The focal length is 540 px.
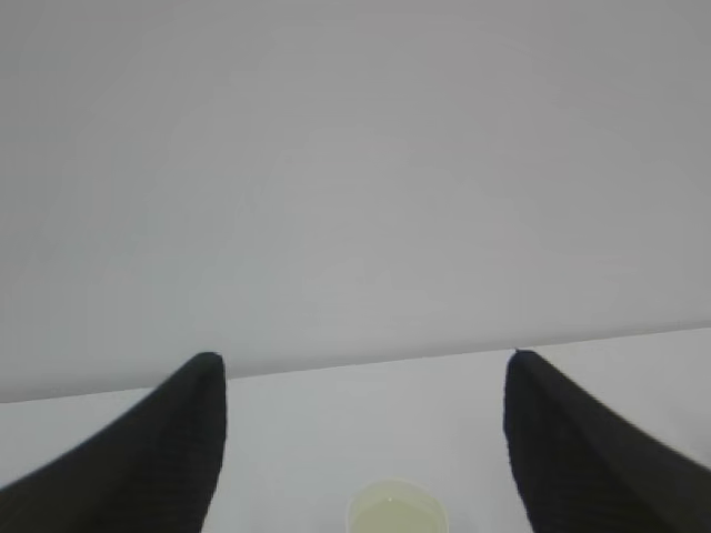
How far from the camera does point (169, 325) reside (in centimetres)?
57.6

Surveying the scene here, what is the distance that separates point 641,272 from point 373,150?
39.7 cm

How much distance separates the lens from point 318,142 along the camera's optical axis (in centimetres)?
52.1

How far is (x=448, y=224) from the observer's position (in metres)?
0.599

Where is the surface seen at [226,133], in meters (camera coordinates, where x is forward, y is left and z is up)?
(0.497, 0.117, 0.104)

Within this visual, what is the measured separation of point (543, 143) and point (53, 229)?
1.592ft

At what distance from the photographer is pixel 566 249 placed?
65.0 cm

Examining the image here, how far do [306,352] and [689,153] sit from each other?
490mm

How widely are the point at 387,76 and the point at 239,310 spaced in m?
0.286

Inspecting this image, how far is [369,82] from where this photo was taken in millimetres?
505

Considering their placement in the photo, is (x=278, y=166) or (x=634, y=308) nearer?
(x=278, y=166)

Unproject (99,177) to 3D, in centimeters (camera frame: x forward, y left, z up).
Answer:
(48.7, 22.7, 6.3)

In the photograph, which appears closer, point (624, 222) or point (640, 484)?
point (640, 484)

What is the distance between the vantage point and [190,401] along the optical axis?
95 millimetres

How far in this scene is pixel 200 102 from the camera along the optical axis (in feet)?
1.572

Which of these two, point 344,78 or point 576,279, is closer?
point 344,78

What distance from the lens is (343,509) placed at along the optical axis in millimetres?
450

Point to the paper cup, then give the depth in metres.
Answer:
(398, 508), 0.359 metres
